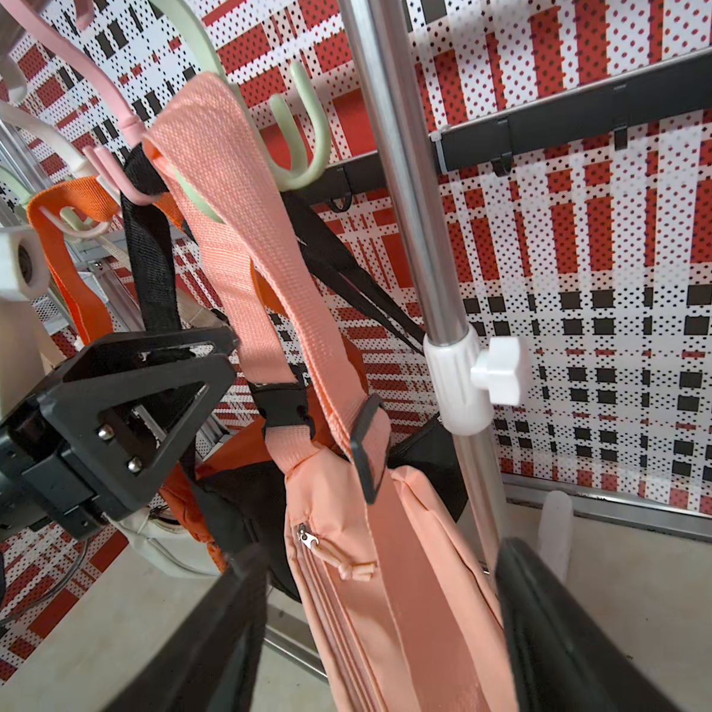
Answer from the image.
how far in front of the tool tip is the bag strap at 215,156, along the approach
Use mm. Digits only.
125

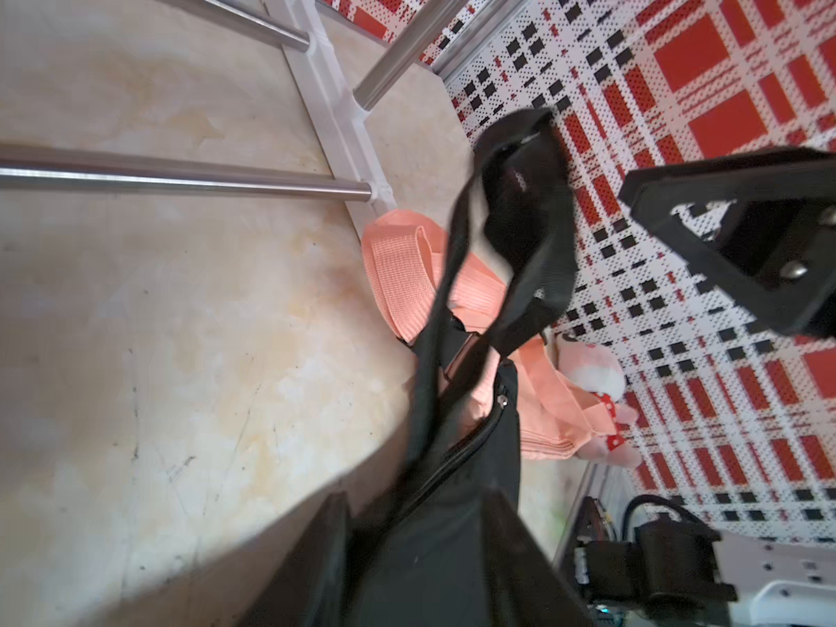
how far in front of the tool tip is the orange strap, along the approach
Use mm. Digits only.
248

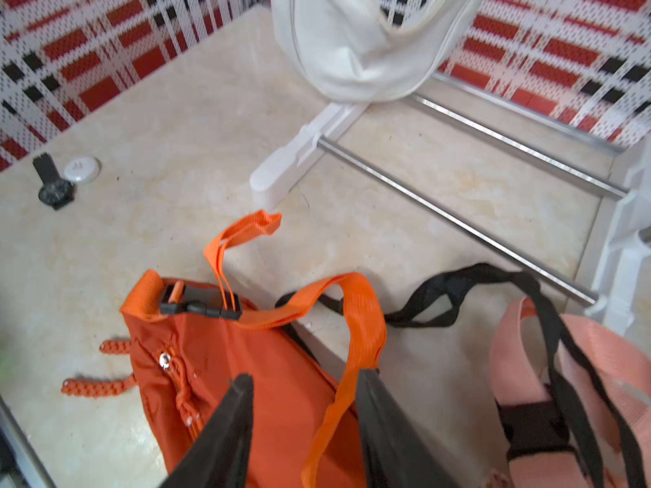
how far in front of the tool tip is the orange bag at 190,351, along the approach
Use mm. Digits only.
107

